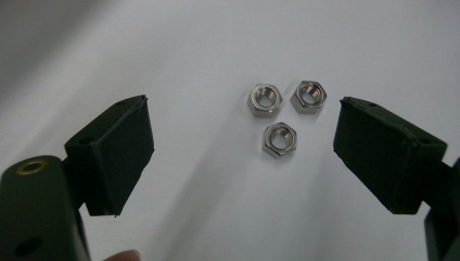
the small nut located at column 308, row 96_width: 20 millimeters.
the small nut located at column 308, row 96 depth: 169 millimeters.
